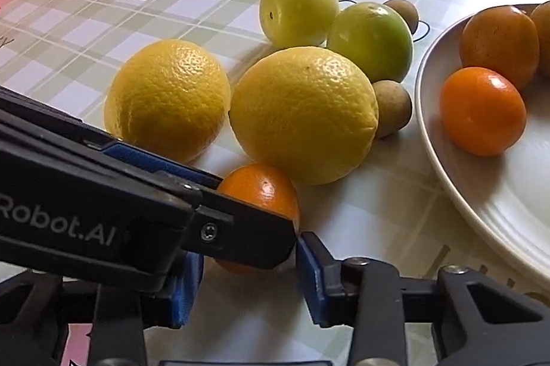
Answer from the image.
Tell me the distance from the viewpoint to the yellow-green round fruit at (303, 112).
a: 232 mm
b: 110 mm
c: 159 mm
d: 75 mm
c
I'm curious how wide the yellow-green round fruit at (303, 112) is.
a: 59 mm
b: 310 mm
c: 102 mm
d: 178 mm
a
